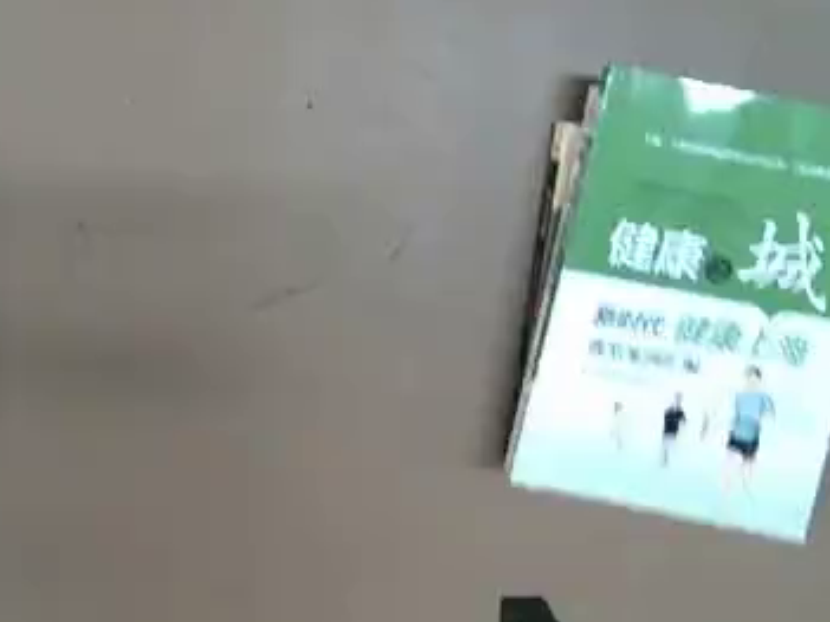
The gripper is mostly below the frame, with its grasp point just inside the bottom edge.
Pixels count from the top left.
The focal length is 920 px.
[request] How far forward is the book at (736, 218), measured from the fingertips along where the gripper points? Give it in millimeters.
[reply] 349mm
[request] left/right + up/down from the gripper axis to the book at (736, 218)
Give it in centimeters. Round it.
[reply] 25cm right and 5cm up
